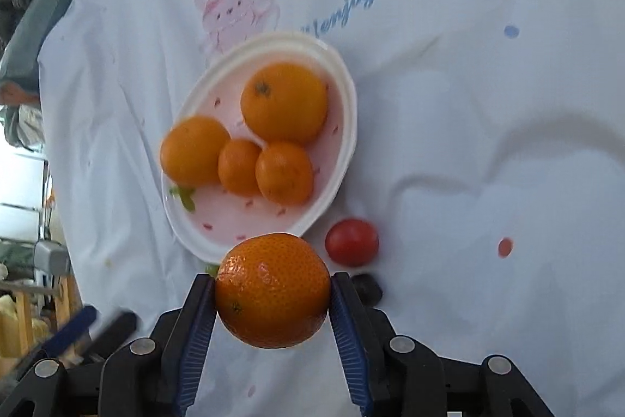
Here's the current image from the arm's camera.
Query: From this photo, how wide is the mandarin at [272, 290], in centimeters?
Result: 3.9
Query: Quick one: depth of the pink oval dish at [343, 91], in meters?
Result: 0.220
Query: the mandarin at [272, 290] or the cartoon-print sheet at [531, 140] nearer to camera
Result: mandarin
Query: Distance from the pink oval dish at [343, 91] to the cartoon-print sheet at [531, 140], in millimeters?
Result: 129
